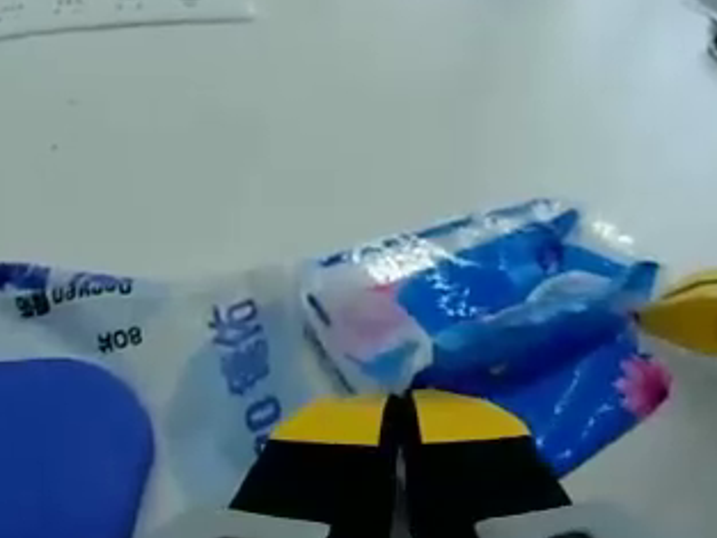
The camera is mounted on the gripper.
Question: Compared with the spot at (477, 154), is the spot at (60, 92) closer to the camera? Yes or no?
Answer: yes

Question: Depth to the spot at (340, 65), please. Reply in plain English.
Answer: 26.2 centimetres from the camera.

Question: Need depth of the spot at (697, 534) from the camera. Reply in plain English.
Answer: Somewhere near 14.0 centimetres.

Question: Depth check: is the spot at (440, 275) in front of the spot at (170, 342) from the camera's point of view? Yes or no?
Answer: no

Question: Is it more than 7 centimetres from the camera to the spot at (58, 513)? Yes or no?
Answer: yes

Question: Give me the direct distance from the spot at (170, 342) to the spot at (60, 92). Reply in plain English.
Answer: Around 15.0 centimetres.

